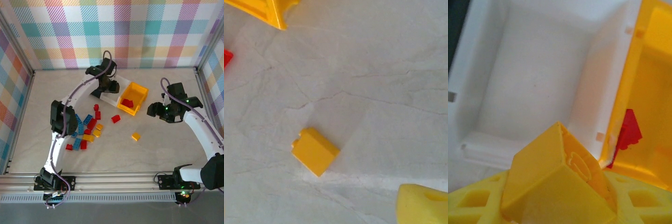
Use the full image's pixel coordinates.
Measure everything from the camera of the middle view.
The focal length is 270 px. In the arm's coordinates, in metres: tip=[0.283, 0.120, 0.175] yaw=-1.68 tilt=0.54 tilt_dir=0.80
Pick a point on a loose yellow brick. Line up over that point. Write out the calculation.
Loose yellow brick: at (314, 150)
Spot straight below the gripper: (386, 114)
Error right in the picture ≈ -0.065 m
Error up in the picture ≈ -0.038 m
Picture right, in the arm's axes = (cos(yaw), sin(yaw)) = (cos(-1.68), sin(-1.68)) = (-0.109, -0.994)
Picture up, in the arm's axes = (-sin(yaw), cos(yaw)) = (0.994, -0.109)
Move = error right × picture right + error up × picture up = -0.065 × (-0.109, -0.994) + (-0.038) × (0.994, -0.109) = (-0.031, 0.069) m
Goal = tip + move = (0.283, 0.120) + (-0.031, 0.069) = (0.252, 0.189) m
Distance to move = √((-0.031)² + 0.069²) = 0.076 m
Already lined up (within 0.02 m)? 0.076 ≥ 0.02, so no
